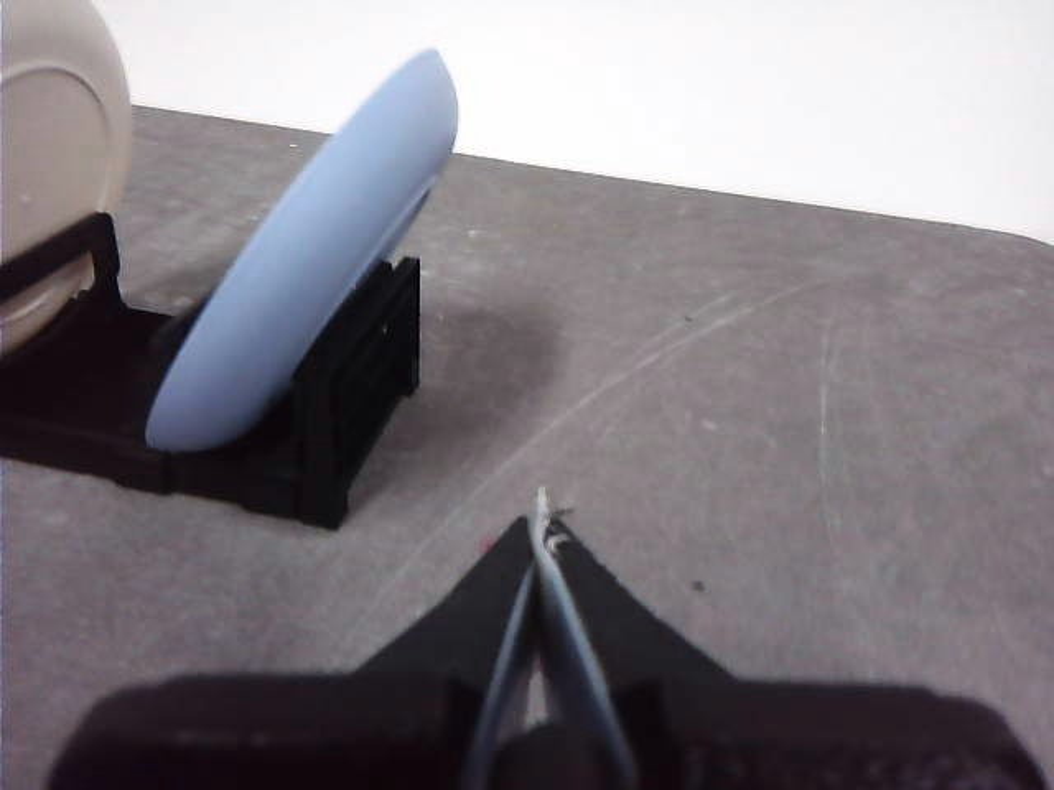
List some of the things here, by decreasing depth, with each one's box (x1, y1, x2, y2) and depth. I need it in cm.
beige plate: [0, 0, 132, 356]; 33.0 cm
blue plate: [147, 51, 458, 451]; 23.0 cm

